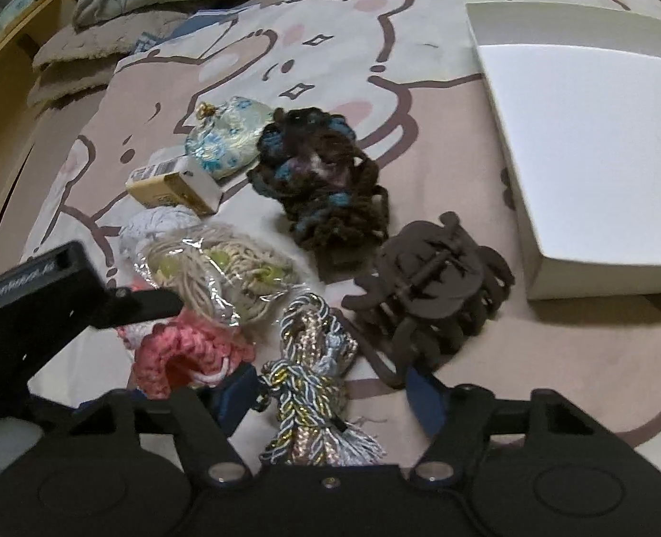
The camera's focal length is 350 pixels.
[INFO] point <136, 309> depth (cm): 16
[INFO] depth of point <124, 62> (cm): 50
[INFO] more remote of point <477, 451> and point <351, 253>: point <351, 253>
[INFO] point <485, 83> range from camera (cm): 22
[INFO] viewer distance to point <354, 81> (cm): 30
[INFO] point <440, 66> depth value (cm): 28
